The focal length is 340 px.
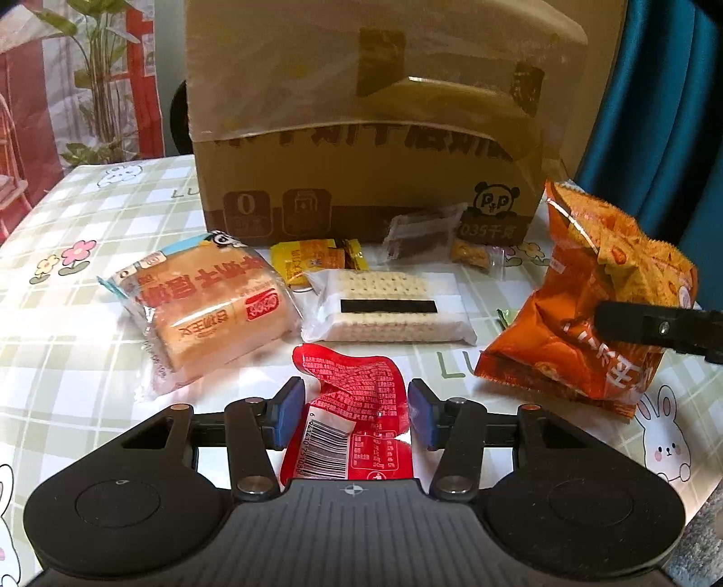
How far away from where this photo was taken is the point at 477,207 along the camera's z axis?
26.8cm

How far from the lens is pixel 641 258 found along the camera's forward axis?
0.123 m

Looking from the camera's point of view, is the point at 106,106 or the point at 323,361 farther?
the point at 106,106

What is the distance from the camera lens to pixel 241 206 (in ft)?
0.769

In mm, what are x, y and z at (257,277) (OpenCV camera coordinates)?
(-55, -15, 182)

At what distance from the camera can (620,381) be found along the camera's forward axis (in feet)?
0.445

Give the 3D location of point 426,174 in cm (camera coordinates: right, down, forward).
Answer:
(5.3, -10.0, 23.9)

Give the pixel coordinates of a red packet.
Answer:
[353, 406]

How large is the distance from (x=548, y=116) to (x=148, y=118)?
1104 millimetres

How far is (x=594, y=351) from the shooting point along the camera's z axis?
141mm

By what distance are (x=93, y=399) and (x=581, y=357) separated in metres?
0.282

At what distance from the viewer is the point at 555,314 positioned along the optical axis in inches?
6.04

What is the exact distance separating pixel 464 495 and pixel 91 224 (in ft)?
1.329

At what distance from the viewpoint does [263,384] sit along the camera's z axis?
0.601ft

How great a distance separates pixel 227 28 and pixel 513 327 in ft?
0.794

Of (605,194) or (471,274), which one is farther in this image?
(605,194)

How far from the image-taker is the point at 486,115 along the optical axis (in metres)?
0.203

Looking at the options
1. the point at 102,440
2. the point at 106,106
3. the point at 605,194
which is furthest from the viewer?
the point at 106,106
